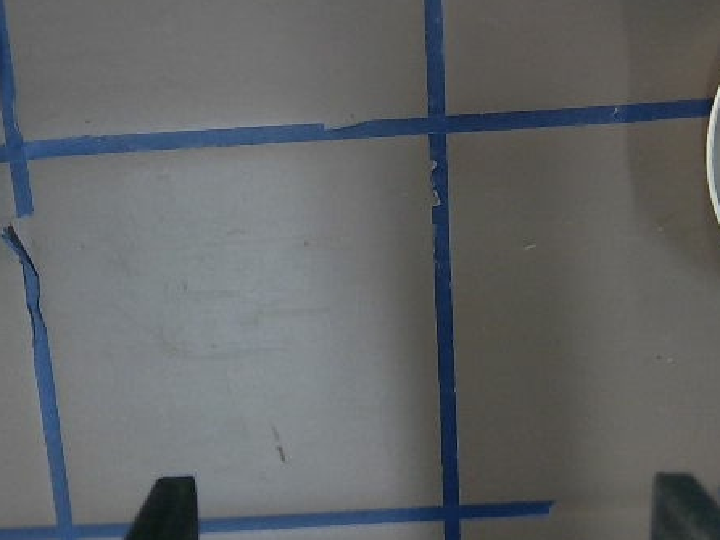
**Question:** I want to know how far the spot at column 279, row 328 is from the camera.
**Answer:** 44.7 cm.

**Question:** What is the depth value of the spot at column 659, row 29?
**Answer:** 40.7 cm.

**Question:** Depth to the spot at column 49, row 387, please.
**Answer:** 45.6 cm.

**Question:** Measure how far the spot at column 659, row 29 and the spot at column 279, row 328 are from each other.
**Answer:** 27.5 cm.

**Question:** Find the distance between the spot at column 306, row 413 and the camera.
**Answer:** 46.0 cm.

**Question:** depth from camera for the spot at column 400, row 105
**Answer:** 41.6 cm.

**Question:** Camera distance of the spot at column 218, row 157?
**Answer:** 42.4 cm.

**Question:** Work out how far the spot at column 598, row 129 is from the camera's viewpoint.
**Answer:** 42.0 cm.

